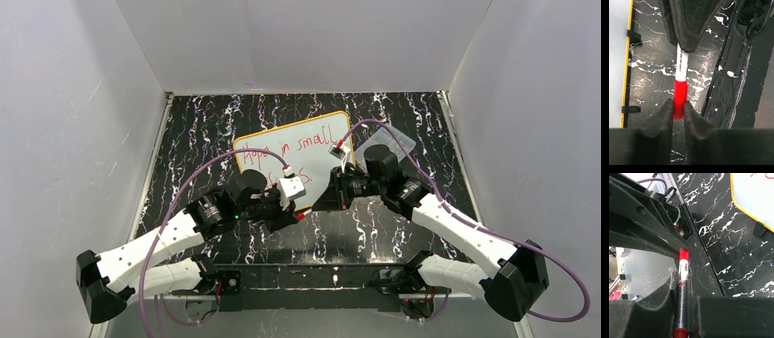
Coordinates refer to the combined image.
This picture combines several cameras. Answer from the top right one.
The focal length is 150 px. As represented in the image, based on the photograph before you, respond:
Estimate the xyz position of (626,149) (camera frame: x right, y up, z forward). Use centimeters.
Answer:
(-1.3, -1.4, 2.9)

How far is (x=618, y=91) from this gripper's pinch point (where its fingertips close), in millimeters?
169

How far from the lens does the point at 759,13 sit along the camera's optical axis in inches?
14.78

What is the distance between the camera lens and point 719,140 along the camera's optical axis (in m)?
0.031

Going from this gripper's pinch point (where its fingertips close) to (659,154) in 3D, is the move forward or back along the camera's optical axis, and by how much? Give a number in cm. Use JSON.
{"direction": "back", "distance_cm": 9.7}

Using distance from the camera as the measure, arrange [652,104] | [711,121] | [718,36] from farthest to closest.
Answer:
[718,36] > [711,121] > [652,104]

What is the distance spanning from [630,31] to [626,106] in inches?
5.81

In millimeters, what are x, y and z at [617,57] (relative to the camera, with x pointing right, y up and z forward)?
(-138, 47, 267)

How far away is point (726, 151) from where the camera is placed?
0.030 m

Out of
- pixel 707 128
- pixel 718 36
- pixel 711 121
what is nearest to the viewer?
pixel 707 128

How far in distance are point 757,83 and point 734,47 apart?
0.334ft

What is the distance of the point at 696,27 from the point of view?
0.348 feet

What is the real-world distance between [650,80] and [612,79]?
8.0 cm

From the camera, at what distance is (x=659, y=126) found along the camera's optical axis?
0.077m

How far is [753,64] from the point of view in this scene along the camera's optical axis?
369 millimetres

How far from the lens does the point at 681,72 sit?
12.5 cm

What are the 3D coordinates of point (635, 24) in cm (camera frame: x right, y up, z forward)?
(-12.4, 13.0, 32.4)

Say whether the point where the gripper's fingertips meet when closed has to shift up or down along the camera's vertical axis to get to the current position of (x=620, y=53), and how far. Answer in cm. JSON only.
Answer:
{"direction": "up", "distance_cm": 7.4}

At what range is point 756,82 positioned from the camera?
1.195 ft

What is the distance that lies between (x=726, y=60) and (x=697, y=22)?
0.265 m

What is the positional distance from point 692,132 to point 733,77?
0.307 metres

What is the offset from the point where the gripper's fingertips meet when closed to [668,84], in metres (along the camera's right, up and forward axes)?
(-0.036, 0.015, 0.173)

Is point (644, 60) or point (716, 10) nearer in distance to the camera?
point (716, 10)

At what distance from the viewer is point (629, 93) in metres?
0.302

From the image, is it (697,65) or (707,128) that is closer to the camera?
(707,128)

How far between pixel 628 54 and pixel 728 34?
0.238 m

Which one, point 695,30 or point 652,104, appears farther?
point 652,104
